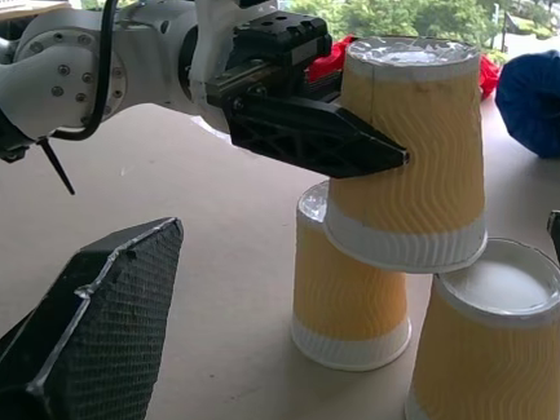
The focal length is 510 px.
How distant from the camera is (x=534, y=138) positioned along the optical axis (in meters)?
0.439

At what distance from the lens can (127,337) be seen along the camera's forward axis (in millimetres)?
78

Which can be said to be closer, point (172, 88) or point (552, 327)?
point (552, 327)

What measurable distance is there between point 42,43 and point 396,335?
243mm

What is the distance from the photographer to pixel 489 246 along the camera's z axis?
219 millimetres

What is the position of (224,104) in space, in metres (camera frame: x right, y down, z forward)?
(-0.024, -0.046, 0.222)

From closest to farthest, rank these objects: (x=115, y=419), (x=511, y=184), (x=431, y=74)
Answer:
(x=115, y=419)
(x=431, y=74)
(x=511, y=184)

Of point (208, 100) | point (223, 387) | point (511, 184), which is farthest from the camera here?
point (511, 184)

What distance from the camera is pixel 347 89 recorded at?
19.9cm

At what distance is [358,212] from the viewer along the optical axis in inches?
8.27

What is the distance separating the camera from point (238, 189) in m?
0.459

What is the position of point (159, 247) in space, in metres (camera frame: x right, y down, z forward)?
(-0.021, 0.007, 0.093)

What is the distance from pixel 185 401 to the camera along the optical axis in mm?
277

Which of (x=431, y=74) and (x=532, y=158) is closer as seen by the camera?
(x=431, y=74)

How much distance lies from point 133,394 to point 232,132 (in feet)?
0.539

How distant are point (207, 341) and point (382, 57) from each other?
20.1 centimetres

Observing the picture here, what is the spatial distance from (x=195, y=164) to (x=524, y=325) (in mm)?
373

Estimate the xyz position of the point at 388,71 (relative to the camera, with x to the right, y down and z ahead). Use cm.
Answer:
(3.9, -5.0, 18.0)

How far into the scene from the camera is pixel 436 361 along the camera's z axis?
0.211 meters

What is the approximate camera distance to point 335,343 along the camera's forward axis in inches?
10.67

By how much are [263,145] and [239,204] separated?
217 mm

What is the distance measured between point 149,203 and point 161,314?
1.208 ft

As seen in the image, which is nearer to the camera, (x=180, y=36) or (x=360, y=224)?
(x=360, y=224)
